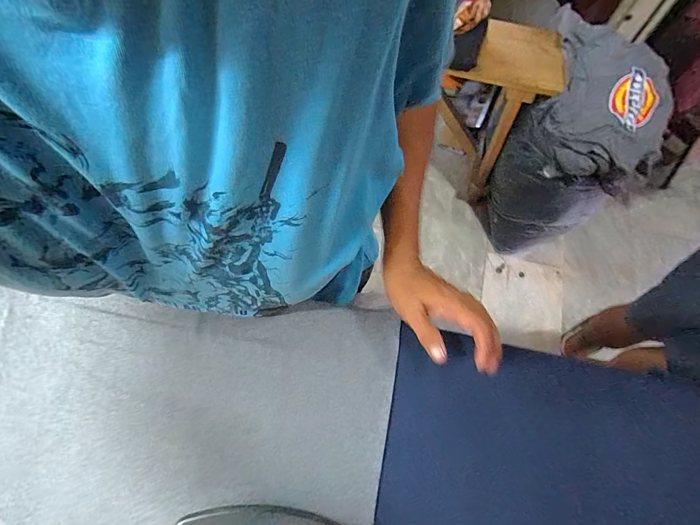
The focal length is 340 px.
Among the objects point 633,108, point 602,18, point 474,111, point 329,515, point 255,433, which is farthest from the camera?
point 474,111

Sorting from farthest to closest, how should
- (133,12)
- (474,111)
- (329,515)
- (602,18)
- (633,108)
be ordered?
(474,111) > (602,18) > (633,108) > (329,515) > (133,12)

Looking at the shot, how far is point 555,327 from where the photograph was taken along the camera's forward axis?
3.957 ft

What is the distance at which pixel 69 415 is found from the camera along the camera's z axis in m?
0.351

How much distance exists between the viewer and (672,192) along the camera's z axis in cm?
164.4

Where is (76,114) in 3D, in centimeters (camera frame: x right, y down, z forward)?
(-11.6, -6.3, 15.1)

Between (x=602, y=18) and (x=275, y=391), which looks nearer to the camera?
(x=275, y=391)

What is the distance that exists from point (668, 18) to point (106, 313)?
6.235 feet

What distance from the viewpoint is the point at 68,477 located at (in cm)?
32.6

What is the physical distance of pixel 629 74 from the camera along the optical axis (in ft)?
3.654

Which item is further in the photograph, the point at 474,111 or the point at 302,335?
the point at 474,111

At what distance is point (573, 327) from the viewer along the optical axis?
3.991 ft

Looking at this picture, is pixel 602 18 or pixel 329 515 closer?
pixel 329 515

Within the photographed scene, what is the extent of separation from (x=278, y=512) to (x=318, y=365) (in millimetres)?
135

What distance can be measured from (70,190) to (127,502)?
0.298m

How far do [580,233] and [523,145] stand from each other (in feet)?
1.894

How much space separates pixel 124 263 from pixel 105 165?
104 mm

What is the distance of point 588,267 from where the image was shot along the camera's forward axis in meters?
1.350

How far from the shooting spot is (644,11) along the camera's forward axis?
4.028ft

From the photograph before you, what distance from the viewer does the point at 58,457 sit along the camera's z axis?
1.095ft

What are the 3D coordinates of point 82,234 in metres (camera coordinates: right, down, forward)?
(-0.161, -0.017, 0.211)

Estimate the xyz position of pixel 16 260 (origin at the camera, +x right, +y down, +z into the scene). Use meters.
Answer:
(-0.201, -0.001, 0.213)

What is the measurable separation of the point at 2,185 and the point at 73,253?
0.062m
